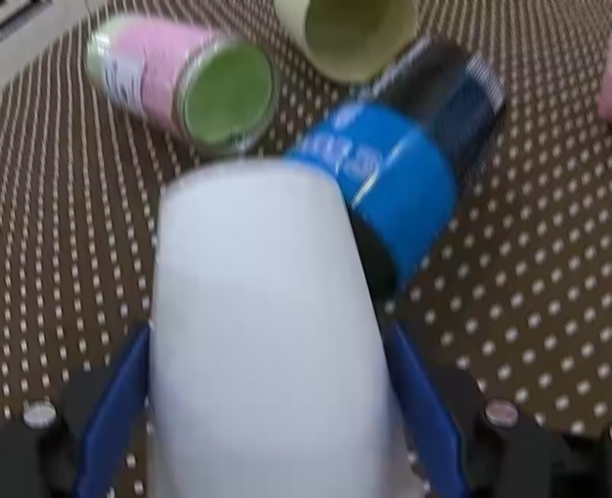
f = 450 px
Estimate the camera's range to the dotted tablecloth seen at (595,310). Approximately 16.3 cm
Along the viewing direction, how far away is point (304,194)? Approximately 11.4 cm
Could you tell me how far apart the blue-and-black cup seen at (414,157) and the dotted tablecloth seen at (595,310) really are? Approximately 10.7 cm
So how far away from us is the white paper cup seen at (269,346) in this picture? Approximately 8.9 cm
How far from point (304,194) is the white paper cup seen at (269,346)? Approximately 4.3 cm
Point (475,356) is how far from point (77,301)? Approximately 18.4 cm
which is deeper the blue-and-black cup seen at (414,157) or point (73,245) Point (73,245)
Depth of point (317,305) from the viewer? Approximately 9.6 cm
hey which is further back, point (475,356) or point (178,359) Point (475,356)
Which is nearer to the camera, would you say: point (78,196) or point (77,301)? Point (77,301)
